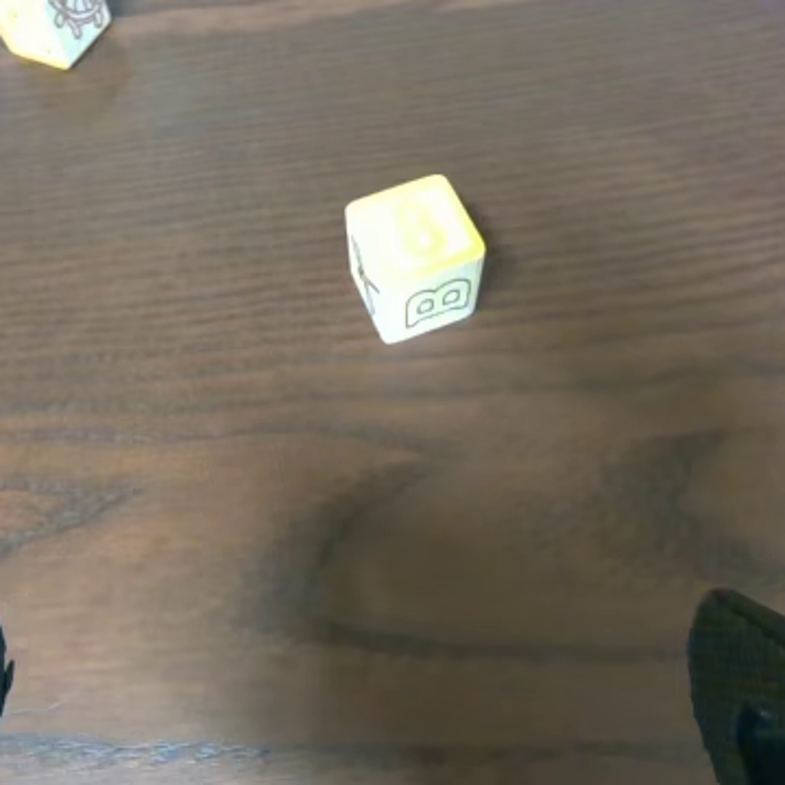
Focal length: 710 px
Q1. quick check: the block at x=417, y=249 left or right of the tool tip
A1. It's right for the block at x=417, y=249.

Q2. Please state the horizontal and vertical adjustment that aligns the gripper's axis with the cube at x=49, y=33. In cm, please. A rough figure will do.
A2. Shift 11 centimeters to the left and 8 centimeters up.

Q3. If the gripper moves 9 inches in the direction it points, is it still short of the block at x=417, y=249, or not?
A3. no

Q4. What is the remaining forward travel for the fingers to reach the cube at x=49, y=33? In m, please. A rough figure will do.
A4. 0.22 meters along the approach axis.

